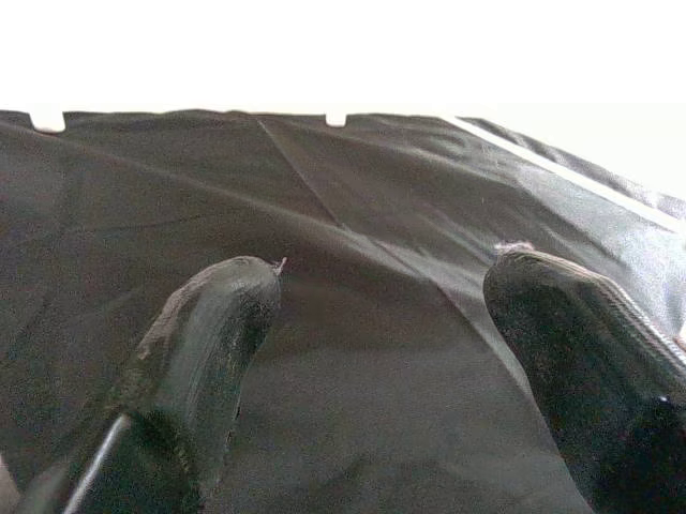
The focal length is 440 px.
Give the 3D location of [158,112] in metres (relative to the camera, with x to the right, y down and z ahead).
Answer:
(-0.239, -0.180, 0.547)

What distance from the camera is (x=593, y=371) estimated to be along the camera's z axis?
6.5 cm

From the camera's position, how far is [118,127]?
0.483m

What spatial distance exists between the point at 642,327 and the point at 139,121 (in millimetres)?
560

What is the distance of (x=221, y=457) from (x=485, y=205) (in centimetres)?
42.2

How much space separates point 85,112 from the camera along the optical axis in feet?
1.669

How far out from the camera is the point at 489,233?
39.3cm

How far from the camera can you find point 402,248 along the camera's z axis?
0.337 m

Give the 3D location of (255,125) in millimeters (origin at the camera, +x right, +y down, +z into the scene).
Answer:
(-117, -166, 555)

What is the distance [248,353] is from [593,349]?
0.194ft

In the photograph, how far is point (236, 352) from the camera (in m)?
0.075

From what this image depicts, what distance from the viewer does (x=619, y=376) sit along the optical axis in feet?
0.199

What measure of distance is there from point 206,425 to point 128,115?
0.557 metres

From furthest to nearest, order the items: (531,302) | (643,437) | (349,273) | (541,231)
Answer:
(541,231)
(349,273)
(531,302)
(643,437)

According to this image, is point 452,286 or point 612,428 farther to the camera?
point 452,286

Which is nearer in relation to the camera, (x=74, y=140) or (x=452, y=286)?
(x=452, y=286)

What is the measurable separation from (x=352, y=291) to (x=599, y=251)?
25.8 centimetres

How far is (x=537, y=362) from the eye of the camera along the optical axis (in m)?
0.081

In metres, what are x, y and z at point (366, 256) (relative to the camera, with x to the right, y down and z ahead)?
(0.014, 0.001, 0.316)

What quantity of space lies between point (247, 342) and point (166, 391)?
0.024 metres

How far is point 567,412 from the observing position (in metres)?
0.071

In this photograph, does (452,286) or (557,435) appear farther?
(452,286)

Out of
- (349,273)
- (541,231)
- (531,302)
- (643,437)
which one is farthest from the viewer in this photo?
(541,231)
